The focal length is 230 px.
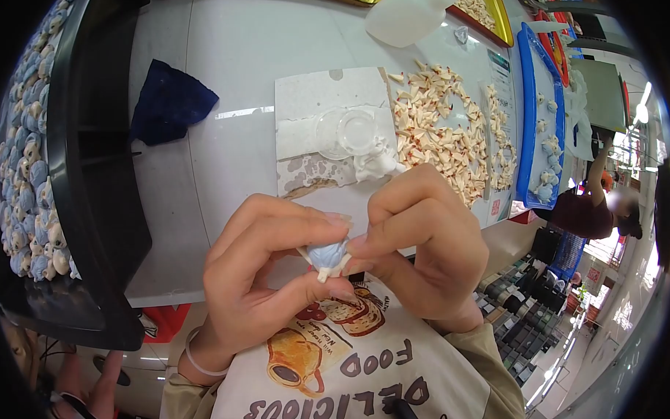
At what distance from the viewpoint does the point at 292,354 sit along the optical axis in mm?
186

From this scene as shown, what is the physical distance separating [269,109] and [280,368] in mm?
224

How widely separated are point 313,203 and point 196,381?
0.283 m

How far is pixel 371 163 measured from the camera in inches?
6.55

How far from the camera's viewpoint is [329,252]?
0.116 metres

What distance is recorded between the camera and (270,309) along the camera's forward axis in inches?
4.64

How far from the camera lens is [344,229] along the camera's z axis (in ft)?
0.375

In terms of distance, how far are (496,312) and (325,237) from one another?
1.942 metres

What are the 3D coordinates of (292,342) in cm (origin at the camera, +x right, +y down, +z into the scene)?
(-4.2, 13.4, 19.7)

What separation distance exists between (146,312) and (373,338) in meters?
0.638

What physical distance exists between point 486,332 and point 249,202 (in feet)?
0.996

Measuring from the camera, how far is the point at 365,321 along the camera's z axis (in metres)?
0.223

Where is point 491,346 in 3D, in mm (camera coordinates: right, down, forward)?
(196, 168, 189)

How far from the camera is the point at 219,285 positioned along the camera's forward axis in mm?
96

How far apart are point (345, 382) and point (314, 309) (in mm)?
95

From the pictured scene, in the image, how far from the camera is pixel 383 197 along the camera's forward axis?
0.108m

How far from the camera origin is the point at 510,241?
1.925 m

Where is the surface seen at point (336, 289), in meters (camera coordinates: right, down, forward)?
(0.001, 0.044, 0.119)
